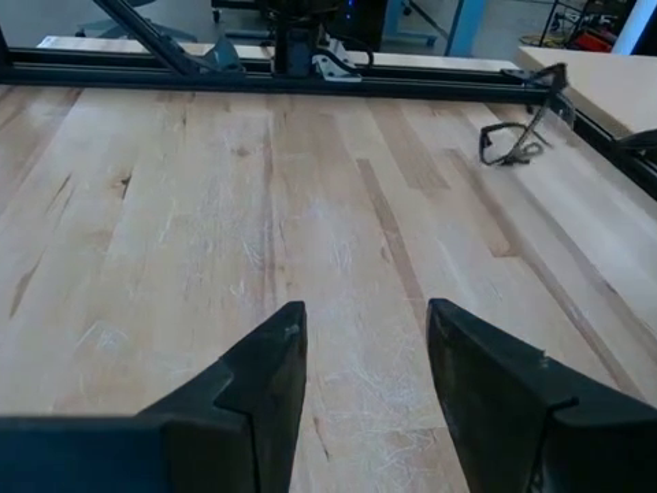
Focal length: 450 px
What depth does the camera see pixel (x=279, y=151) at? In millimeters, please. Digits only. 468
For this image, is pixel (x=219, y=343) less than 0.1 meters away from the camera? No.
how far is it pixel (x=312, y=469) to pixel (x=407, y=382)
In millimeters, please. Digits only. 79
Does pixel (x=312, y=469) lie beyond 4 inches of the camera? Yes.
